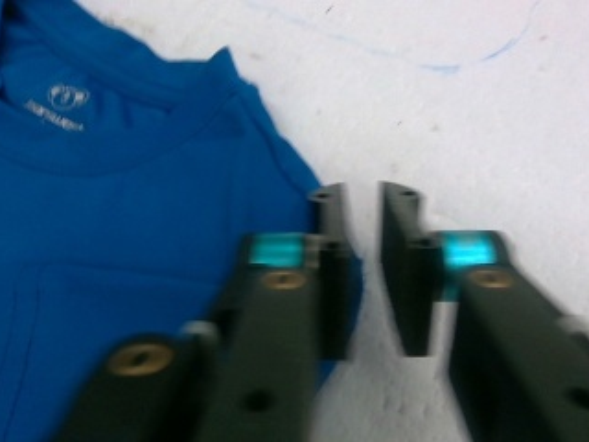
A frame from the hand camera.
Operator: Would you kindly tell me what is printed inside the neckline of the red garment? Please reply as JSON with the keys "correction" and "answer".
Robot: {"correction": "The garment is blue, not red.", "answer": "A small light-coloured logo with lettering beneath it."}
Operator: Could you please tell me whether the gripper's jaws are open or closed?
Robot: The jaws are slightly open, with a gap between them.
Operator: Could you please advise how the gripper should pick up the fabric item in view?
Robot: Pinch a fold or edge of the fabric gently between the jaws and lift slowly so it doesn't slip or snag.
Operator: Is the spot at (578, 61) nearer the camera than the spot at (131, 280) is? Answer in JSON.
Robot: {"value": false}
